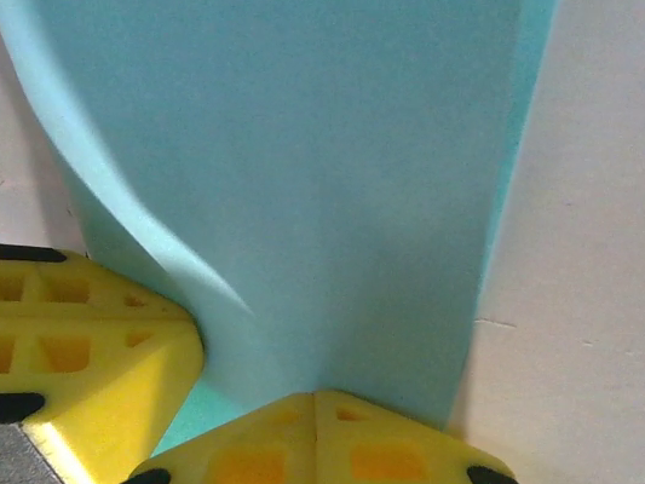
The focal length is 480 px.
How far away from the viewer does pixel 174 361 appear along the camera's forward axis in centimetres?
10.2

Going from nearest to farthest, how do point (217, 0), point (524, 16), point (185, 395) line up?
1. point (524, 16)
2. point (217, 0)
3. point (185, 395)

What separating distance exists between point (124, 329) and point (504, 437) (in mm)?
74

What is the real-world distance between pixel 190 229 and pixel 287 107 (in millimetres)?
40

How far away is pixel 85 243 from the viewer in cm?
13.8

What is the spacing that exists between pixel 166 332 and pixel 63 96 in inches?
2.91

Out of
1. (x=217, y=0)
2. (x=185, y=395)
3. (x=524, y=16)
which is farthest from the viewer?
(x=185, y=395)

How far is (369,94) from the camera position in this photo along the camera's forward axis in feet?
0.238

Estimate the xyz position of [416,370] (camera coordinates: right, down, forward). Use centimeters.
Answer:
(1.5, 2.1, 7.9)

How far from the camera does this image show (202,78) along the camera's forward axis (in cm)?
9.3

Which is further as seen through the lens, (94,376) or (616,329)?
(94,376)

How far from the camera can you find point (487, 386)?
0.237 feet

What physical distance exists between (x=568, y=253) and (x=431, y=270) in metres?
0.019

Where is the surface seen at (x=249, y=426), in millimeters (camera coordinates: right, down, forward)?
(-12, 29, 75)

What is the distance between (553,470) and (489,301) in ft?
0.084

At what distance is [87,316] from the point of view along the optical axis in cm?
9.8

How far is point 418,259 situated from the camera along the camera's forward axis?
0.074 meters

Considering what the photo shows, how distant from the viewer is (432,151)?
6.9 centimetres

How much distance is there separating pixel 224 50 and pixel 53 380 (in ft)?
0.221

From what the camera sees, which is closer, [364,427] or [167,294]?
[364,427]

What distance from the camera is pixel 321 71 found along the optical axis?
77mm

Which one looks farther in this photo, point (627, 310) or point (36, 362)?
point (36, 362)

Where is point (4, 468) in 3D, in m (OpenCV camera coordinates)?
(-0.054, 0.038, 0.078)
